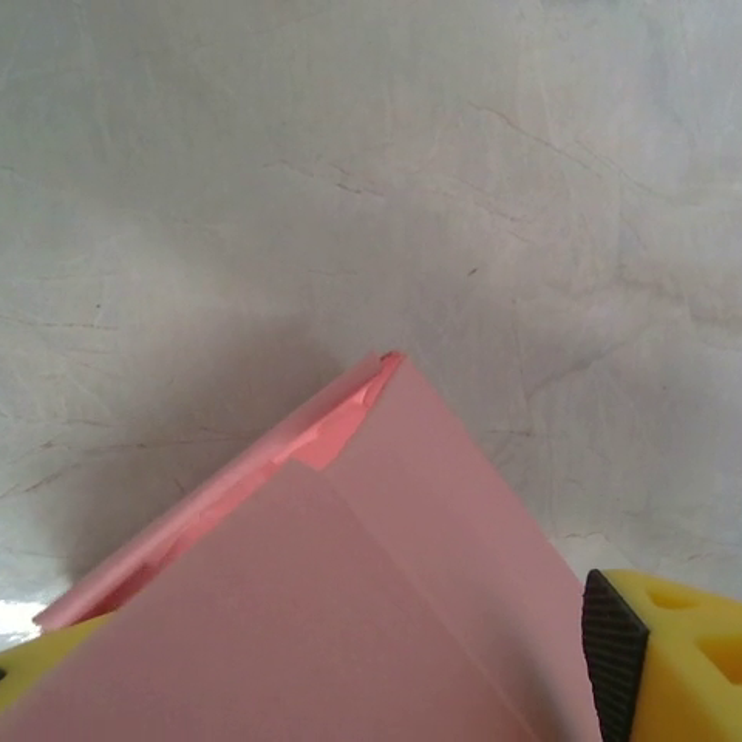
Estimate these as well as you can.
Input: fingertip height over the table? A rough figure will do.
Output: approx. 11 centimetres
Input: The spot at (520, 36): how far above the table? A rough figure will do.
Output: approx. 0 centimetres
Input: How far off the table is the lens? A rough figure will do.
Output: approx. 18 centimetres
